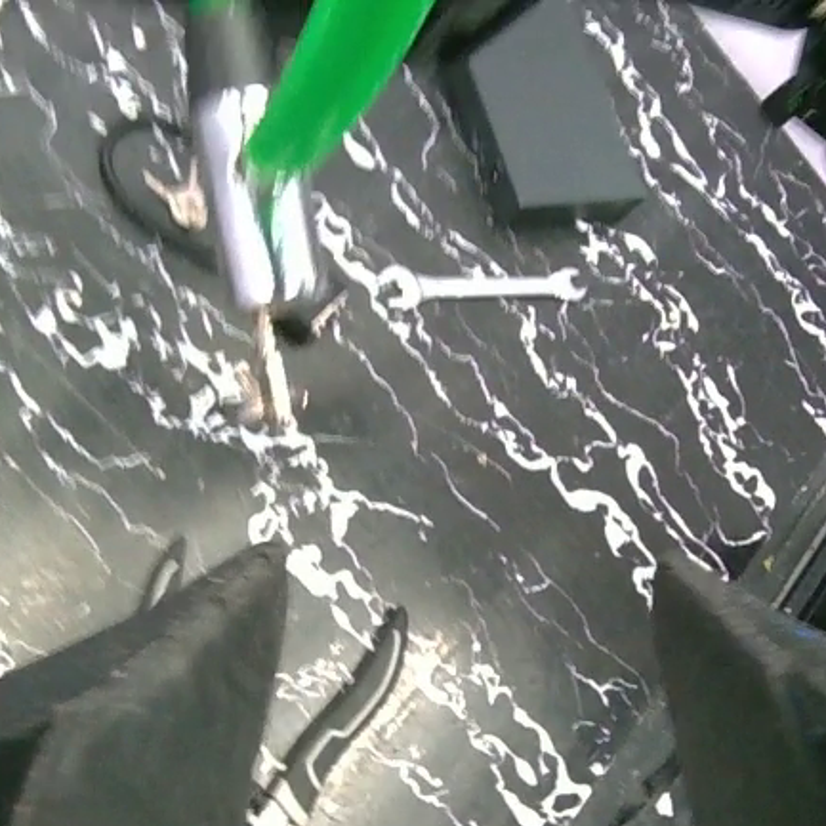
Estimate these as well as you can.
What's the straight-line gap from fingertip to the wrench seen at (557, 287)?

approximately 37.9 centimeters

